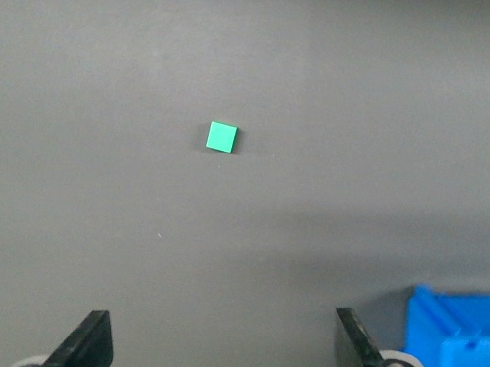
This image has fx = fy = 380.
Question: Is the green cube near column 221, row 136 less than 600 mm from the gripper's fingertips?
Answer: yes

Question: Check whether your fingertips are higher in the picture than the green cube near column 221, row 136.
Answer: no

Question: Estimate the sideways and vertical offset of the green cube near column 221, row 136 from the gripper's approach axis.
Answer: left 26 mm and up 104 mm

